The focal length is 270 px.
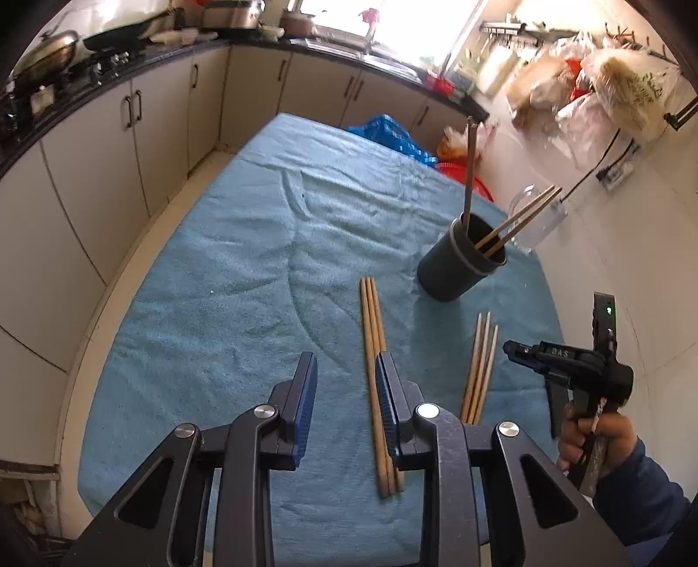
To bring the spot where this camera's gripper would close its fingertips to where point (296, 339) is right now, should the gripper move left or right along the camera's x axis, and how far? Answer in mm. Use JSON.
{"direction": "left", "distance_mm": 49}

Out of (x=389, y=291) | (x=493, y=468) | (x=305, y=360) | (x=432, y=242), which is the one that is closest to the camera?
(x=493, y=468)

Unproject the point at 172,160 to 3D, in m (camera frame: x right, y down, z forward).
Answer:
(-0.838, -0.625, 0.975)

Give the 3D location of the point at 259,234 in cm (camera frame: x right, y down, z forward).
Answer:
(-10.4, -6.7, 30.3)

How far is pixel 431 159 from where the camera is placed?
2.427 feet

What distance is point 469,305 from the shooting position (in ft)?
1.209

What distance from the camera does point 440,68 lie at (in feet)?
4.095

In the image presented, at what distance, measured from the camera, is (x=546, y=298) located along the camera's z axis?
0.480m

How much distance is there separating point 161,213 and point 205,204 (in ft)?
3.658

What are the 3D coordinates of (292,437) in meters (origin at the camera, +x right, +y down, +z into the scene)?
(-0.016, 0.044, 0.071)

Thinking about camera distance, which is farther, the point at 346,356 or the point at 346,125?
the point at 346,125

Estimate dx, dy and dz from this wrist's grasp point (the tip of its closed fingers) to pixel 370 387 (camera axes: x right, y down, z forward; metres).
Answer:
(0.023, 0.060, 0.121)

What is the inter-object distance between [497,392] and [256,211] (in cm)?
39.9

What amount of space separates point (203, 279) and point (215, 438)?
0.218 meters

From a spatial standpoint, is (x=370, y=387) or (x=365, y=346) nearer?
(x=370, y=387)

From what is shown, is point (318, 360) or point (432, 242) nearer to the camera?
point (318, 360)

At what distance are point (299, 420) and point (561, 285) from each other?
0.812 m

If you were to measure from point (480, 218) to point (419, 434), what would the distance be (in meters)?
0.318

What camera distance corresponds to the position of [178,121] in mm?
856

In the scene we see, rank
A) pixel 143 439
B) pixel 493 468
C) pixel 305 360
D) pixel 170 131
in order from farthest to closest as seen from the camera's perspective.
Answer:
pixel 170 131 > pixel 143 439 > pixel 305 360 > pixel 493 468

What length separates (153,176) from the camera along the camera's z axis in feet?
2.872

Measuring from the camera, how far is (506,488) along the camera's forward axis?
0.043 metres

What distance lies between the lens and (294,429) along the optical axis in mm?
72

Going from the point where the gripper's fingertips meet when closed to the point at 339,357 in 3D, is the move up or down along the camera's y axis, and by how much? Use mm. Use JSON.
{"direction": "down", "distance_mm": 31}

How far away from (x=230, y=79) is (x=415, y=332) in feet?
5.269

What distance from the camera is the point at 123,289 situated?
0.835 metres

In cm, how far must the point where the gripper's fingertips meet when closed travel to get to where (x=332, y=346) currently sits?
13.5
